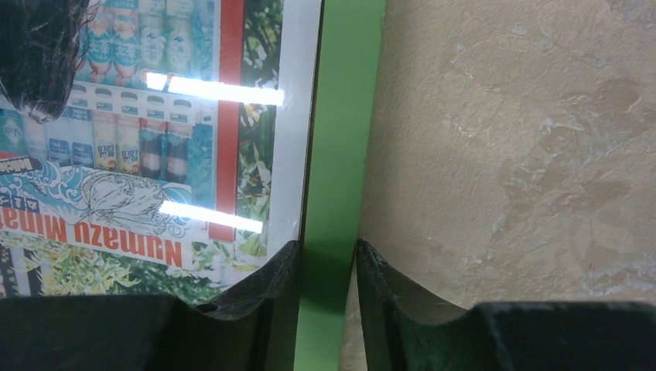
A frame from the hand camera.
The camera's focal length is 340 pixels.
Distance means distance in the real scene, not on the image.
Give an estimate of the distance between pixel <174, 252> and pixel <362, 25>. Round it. About 5 in
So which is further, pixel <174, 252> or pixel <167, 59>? Pixel <174, 252>
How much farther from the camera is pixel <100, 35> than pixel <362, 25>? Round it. About 1 in
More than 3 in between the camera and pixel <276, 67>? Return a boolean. True
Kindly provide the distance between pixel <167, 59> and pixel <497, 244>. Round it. About 6 in
